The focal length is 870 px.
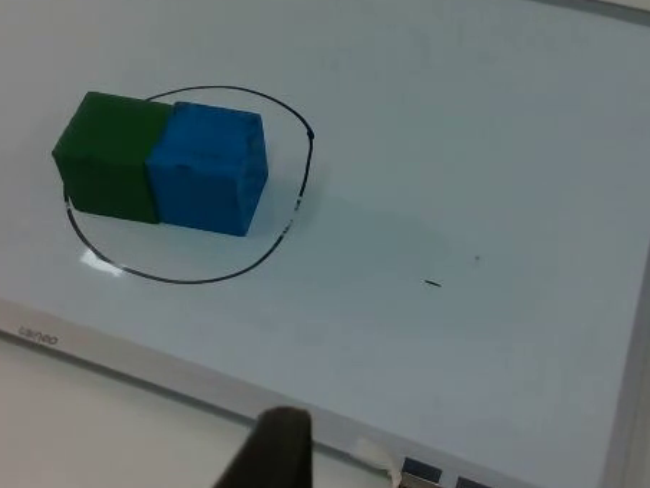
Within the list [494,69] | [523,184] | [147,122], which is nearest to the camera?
[147,122]

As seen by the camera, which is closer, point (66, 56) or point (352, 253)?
point (352, 253)

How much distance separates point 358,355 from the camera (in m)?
0.442

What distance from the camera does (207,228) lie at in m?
0.493

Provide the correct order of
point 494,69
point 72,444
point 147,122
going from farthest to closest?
point 494,69 → point 147,122 → point 72,444

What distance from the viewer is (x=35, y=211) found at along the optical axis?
1.672 ft

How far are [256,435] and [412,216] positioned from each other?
39.9 centimetres

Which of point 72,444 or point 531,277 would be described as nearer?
point 72,444

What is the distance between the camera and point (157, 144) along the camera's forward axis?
0.469 metres

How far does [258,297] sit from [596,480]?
0.623ft

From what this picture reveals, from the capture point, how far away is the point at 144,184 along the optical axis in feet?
1.547

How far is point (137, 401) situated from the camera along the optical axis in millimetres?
434

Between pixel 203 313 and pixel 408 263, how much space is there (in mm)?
114

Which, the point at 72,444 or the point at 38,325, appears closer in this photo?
the point at 72,444

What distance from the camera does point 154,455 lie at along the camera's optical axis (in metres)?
0.416

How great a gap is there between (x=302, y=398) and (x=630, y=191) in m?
0.233

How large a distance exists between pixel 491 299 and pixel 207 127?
7.04 inches

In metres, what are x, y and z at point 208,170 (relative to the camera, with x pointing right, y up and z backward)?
(-0.060, 0.038, -0.455)

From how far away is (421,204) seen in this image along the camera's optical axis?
50.6cm

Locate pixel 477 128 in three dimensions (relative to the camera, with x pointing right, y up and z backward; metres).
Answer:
(0.096, 0.073, -0.547)

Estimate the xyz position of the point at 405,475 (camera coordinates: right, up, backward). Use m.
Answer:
(0.037, -0.106, -0.402)

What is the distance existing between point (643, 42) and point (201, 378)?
15.08 inches

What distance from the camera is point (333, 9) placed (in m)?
0.629
